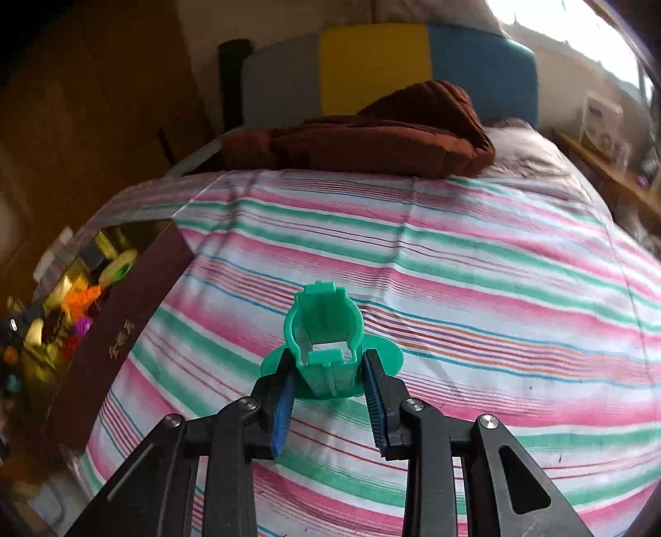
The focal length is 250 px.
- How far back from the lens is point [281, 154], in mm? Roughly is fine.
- approx. 386 millimeters
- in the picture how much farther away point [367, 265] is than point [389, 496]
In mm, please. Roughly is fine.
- approx. 118 millimeters
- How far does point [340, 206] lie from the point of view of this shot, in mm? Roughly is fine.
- approx. 285 millimeters
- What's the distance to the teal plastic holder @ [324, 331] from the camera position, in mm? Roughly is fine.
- approx. 115 millimeters
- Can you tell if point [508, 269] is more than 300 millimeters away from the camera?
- no
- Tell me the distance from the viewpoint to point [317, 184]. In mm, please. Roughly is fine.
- approx. 328 millimeters
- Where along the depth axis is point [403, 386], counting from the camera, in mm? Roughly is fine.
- approx. 87 millimeters
